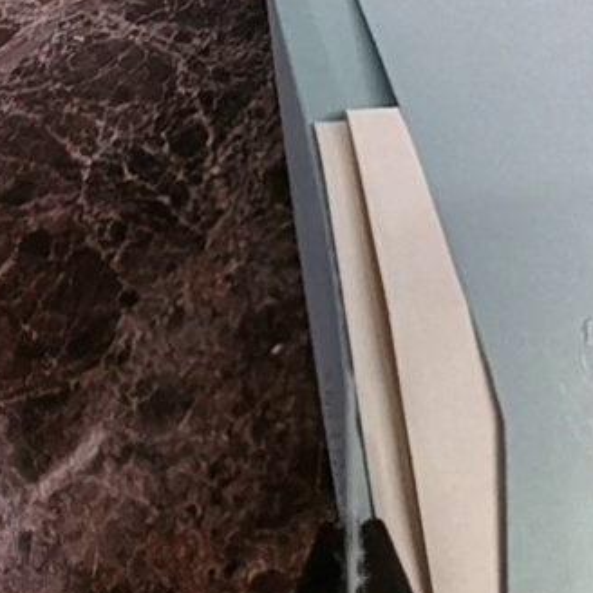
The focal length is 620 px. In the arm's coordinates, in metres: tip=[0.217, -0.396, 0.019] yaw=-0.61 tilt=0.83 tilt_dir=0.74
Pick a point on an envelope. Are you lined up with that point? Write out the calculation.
Envelope: at (532, 64)
Where the gripper would land if it went straight down: (344, 539)
Error right in the image ~ 0.047 m
Error up in the image ~ 0.102 m
Image right, in the arm's axes = (cos(yaw), sin(yaw)) = (cos(-0.61), sin(-0.61)) = (0.820, -0.573)
Image up, in the arm's axes = (-sin(yaw), cos(yaw)) = (0.573, 0.820)
Move = error right * image right + error up * image up = 0.047 * (0.820, -0.573) + 0.102 * (0.573, 0.820) = (0.097, 0.057) m
Goal = tip + move = (0.217, -0.396) + (0.097, 0.057) = (0.314, -0.339) m
Distance to move = sqrt(0.097**2 + 0.057**2) = 0.113 m
Lined up (within 0.02 m)? 0.113 >= 0.02, so no
